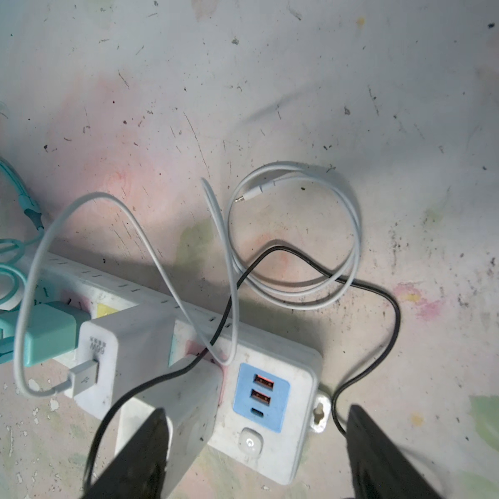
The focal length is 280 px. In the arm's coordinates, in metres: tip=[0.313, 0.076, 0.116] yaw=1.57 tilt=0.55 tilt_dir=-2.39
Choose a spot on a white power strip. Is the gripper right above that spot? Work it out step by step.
White power strip: at (264, 445)
Going straight down, the gripper lands at: (311, 327)
Error right in the image: about -0.021 m
Error up in the image: about -0.063 m
Image right, in the arm's axes = (cos(yaw), sin(yaw)) = (cos(1.57), sin(1.57)) = (0.001, 1.000)
Image up, in the arm's axes = (-sin(yaw), cos(yaw)) = (-1.000, 0.001)
Move = error right * image right + error up * image up = -0.021 * (0.001, 1.000) + (-0.063) * (-1.000, 0.001) = (0.063, -0.021) m
New position = tip + move = (0.313, 0.076) + (0.063, -0.021) = (0.376, 0.055) m
Distance to move = sqrt(0.063^2 + (-0.021)^2) = 0.066 m
Lined up (within 0.02 m)? 0.066 >= 0.02, so no
